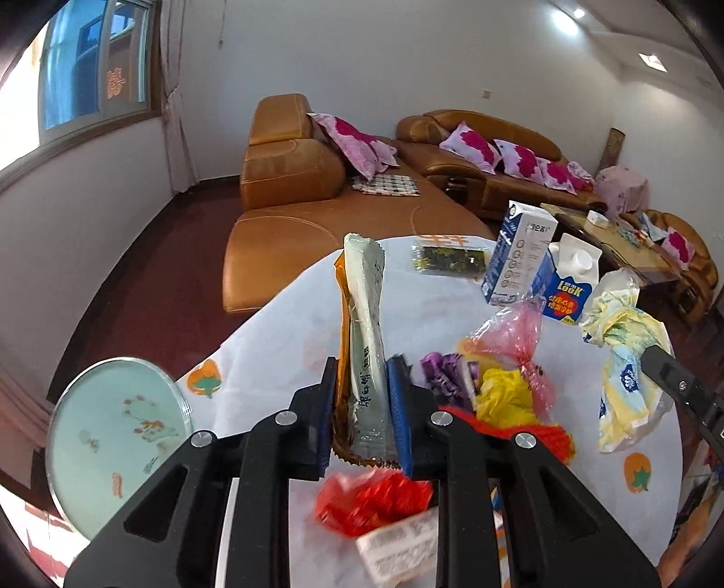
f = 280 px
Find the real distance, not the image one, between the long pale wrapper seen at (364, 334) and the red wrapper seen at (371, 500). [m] About 0.095 m apart.
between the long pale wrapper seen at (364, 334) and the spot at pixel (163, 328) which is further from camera The farther one is the spot at pixel (163, 328).
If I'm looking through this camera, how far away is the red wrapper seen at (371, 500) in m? 0.124 m.
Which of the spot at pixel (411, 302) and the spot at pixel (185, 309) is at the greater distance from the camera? It's the spot at pixel (185, 309).
